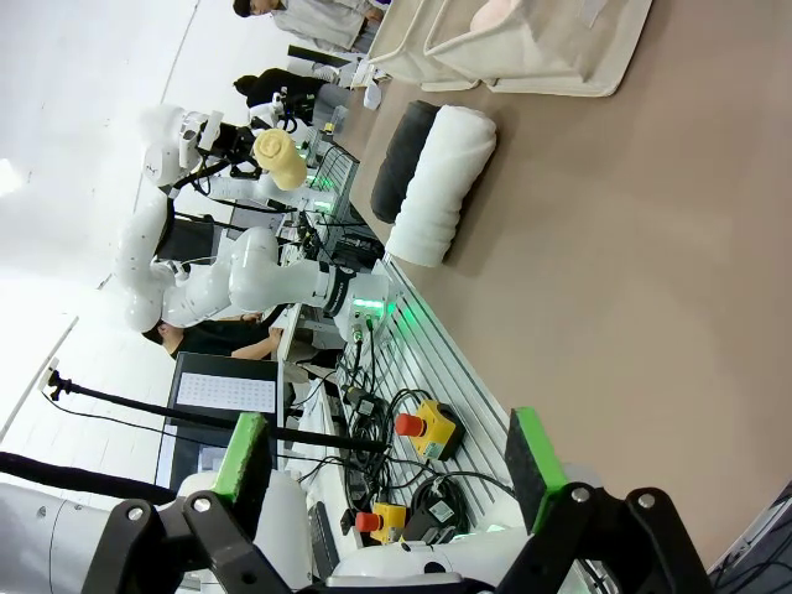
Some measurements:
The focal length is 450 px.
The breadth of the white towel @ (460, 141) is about 0.07 m.
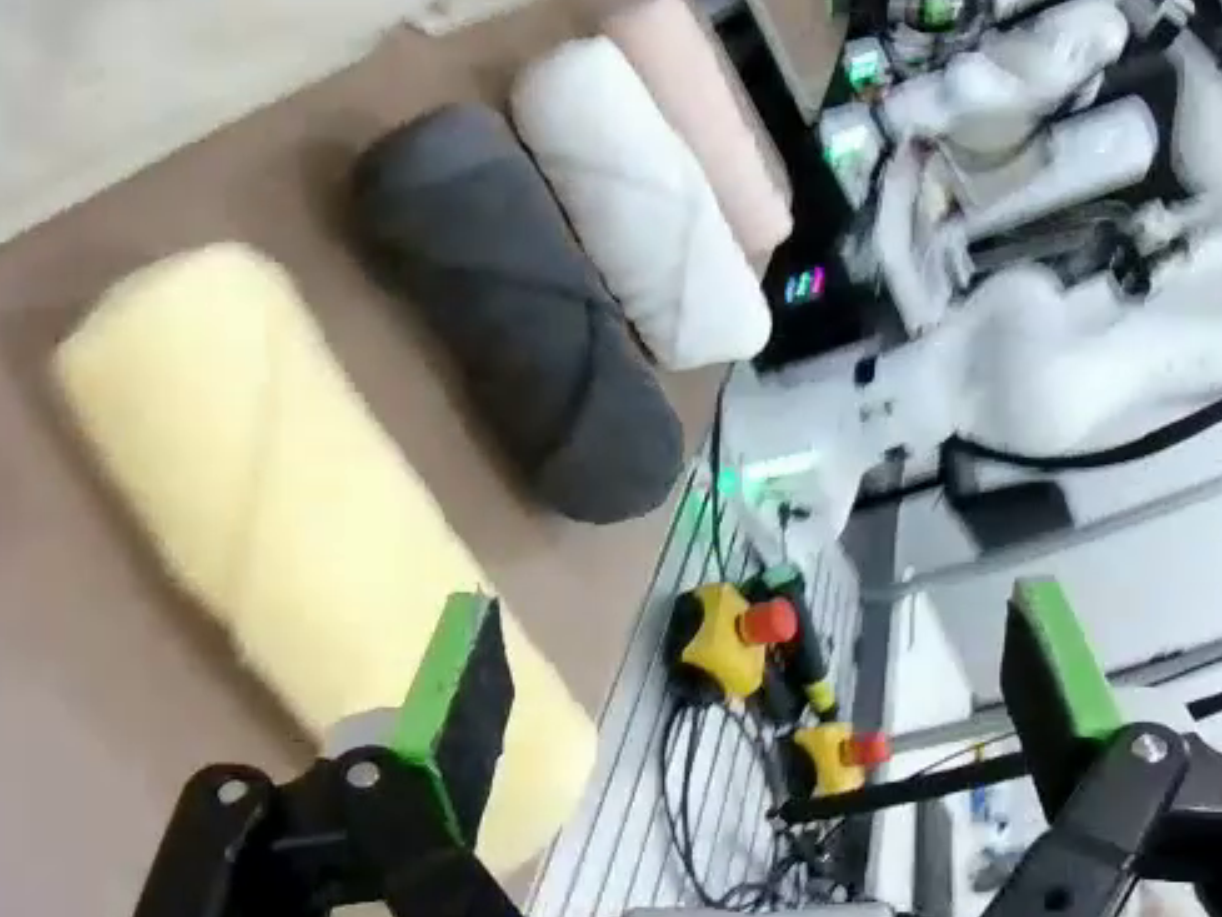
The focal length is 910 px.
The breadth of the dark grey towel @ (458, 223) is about 0.07 m.
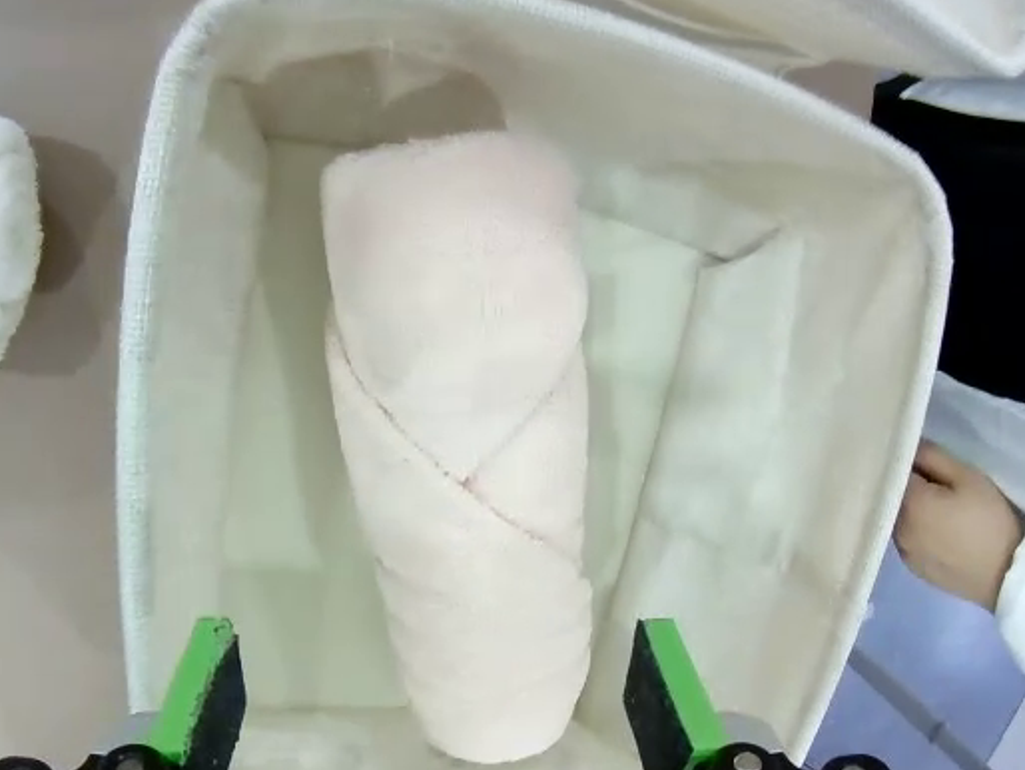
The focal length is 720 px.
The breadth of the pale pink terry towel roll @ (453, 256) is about 0.07 m.
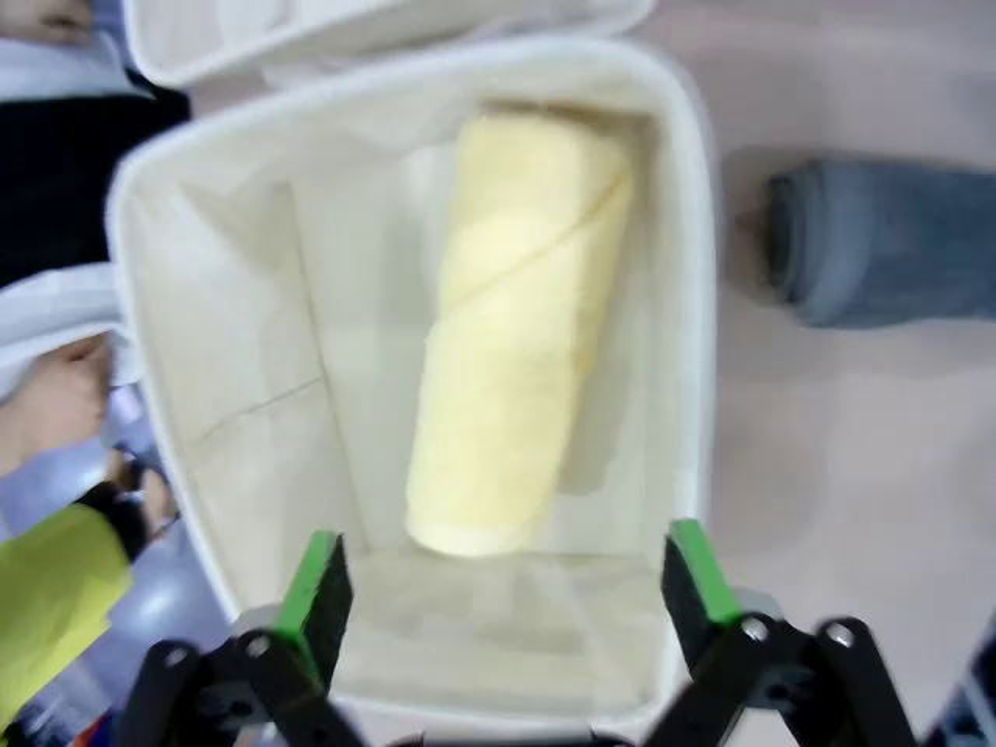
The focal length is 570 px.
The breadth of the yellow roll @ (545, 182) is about 0.07 m.
